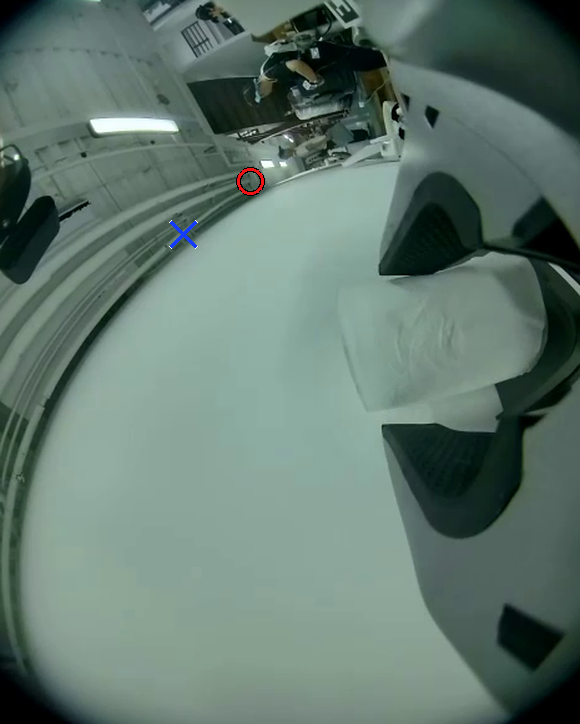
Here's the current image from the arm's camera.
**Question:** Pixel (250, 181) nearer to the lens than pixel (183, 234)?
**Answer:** no

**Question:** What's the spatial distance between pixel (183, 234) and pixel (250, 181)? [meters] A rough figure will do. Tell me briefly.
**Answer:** The straight-line distance between pixel (183, 234) and pixel (250, 181) is 2.6 m.

